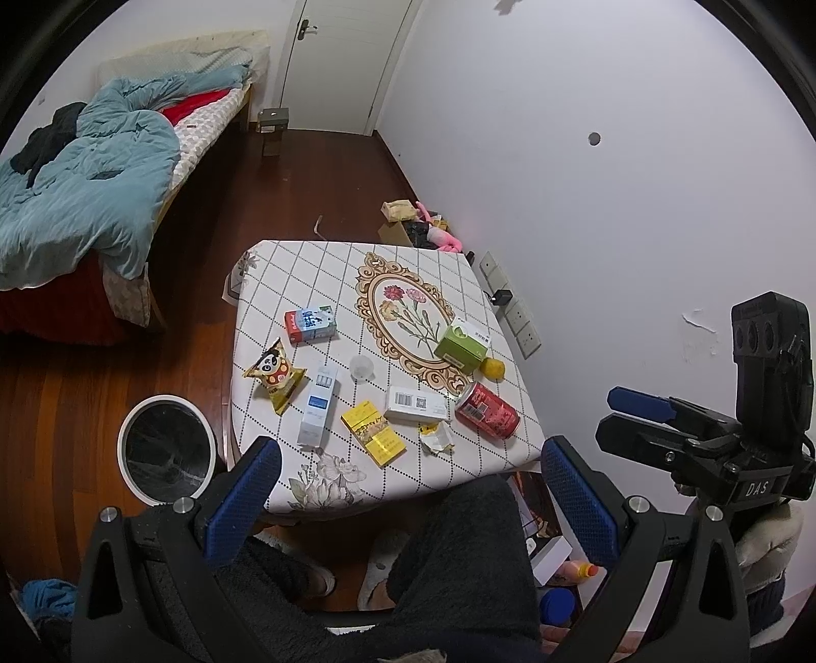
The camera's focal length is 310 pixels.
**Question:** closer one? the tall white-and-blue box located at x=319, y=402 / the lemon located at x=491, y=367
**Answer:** the tall white-and-blue box

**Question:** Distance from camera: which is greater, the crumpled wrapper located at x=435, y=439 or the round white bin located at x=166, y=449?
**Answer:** the round white bin

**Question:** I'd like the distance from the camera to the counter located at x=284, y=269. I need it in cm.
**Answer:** roughly 60.9cm

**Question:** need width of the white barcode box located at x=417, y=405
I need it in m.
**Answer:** roughly 0.052m

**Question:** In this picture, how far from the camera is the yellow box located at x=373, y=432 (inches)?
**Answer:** roughly 18.5in

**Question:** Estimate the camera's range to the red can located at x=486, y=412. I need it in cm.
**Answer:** roughly 50.6cm

